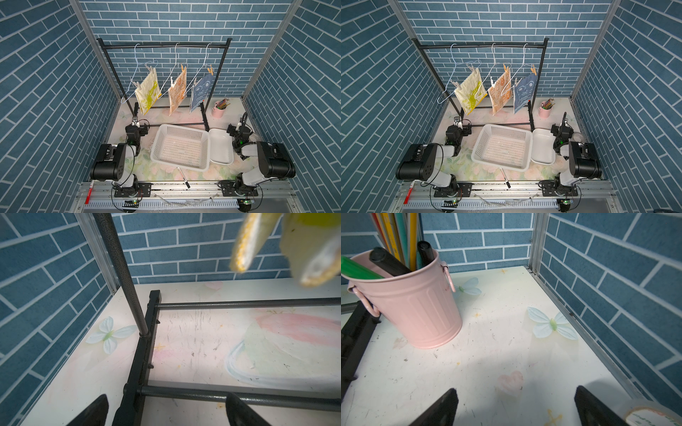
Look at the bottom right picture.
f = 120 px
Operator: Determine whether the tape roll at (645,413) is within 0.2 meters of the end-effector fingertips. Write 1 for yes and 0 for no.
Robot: 1
